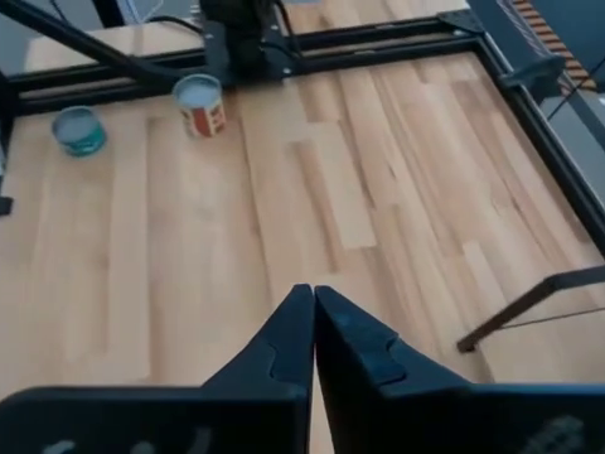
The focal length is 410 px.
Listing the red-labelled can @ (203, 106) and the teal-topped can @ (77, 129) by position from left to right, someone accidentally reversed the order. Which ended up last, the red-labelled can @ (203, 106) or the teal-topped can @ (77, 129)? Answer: The teal-topped can
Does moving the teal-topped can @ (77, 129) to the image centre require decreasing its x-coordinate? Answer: No
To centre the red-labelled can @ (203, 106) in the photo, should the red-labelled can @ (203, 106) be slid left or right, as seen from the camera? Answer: Right
